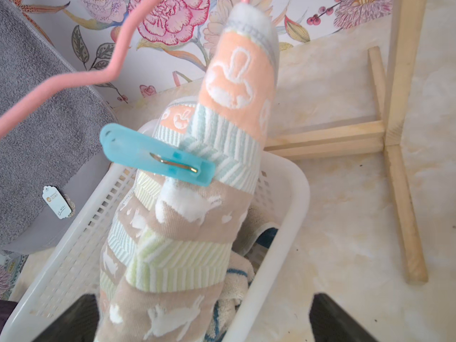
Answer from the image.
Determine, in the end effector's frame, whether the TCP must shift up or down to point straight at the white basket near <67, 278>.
down
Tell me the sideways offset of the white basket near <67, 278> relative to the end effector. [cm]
18.5 cm to the left
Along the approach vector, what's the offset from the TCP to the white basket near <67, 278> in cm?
16.6 cm
